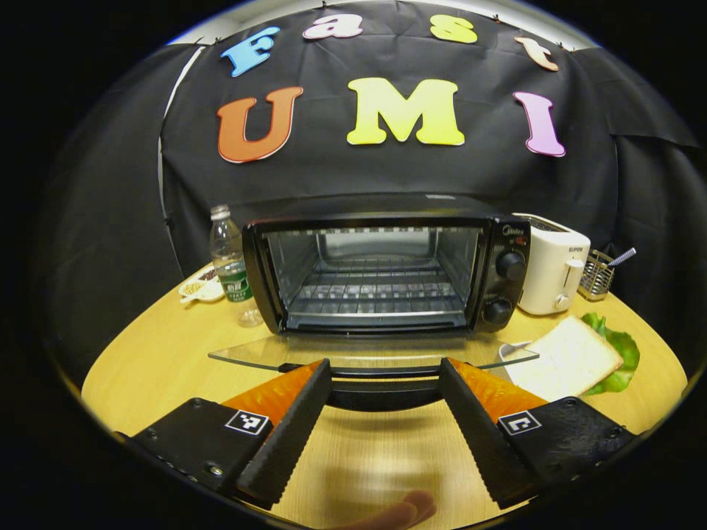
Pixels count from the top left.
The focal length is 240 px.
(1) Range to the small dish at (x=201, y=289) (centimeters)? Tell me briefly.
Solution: It's 45.3 cm away.
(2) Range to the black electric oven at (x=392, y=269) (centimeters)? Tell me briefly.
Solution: It's 41.2 cm away.
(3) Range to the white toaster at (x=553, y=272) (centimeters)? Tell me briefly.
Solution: It's 24.7 cm away.
